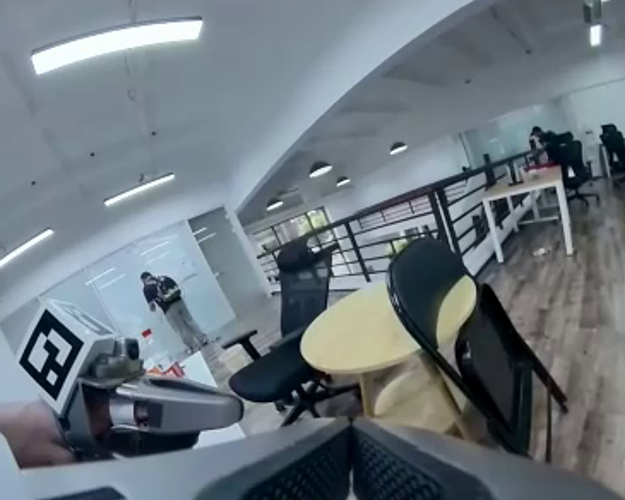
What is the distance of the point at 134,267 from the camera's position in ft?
15.373

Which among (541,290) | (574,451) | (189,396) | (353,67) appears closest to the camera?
(189,396)

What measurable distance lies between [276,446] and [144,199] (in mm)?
5835

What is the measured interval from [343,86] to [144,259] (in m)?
4.618

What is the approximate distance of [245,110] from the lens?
4.000 meters

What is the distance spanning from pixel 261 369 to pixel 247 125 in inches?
157.06

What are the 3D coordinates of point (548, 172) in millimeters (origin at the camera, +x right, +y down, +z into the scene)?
(2415, -932, 2031)

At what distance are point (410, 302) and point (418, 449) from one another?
492 mm

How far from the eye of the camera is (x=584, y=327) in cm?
91.8

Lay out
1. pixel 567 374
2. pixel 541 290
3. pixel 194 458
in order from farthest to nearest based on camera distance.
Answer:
1. pixel 541 290
2. pixel 567 374
3. pixel 194 458

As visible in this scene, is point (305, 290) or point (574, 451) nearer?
point (574, 451)

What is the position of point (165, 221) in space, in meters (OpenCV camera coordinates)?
(-2.894, -0.604, 4.937)

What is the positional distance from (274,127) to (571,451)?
4.212 m

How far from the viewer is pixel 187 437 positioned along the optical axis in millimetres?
182

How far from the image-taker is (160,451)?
0.572 feet

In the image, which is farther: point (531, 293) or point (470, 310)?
point (531, 293)

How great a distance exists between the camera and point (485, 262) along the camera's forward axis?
90.84 inches

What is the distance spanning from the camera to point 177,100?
11.530ft

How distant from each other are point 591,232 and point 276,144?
4.118m

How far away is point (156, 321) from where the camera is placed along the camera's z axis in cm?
469.4

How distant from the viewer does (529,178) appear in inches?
78.89

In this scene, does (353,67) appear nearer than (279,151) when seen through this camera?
Yes

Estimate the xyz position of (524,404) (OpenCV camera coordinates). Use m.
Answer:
(0.634, 0.458, 0.528)
